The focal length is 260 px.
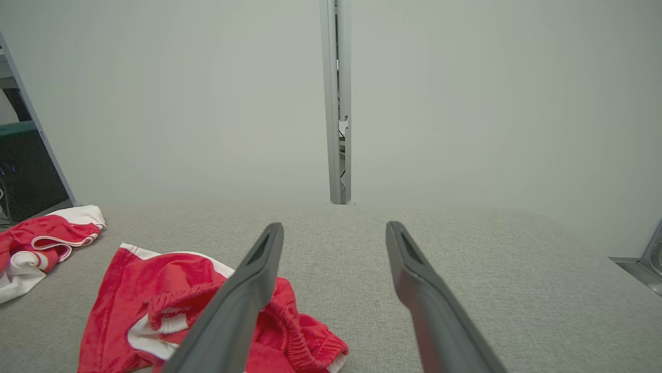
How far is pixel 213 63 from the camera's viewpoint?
0.663m

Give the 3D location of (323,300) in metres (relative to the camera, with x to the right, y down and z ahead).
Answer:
(-0.006, 0.118, 0.261)

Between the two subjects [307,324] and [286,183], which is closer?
[307,324]

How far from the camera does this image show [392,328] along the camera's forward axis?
0.758ft

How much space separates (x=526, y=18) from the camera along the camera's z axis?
0.558m

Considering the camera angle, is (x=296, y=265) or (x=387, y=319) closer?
(x=387, y=319)

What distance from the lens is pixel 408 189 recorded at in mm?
762

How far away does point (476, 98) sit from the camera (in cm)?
63.9

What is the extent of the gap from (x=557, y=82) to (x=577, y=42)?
0.093 m

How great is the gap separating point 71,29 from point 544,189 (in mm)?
1375

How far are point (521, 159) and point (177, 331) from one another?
0.826 metres

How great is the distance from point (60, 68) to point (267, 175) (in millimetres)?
663

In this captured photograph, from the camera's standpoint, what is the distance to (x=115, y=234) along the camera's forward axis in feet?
1.321

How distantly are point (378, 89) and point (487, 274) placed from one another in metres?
0.513

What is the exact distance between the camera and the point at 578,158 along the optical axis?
66.2 cm

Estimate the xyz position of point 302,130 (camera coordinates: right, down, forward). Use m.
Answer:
(-0.077, -0.153, 0.717)

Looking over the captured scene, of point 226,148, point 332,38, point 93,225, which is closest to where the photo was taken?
point 93,225

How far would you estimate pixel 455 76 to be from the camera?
2.054ft

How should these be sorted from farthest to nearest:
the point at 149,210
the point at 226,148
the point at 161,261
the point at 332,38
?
the point at 226,148 → the point at 332,38 → the point at 149,210 → the point at 161,261

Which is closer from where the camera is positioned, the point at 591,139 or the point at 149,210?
the point at 149,210

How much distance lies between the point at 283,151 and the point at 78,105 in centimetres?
63.3

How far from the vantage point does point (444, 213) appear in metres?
0.456

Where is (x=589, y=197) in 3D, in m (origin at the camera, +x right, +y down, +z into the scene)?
(0.738, 0.033, 0.698)
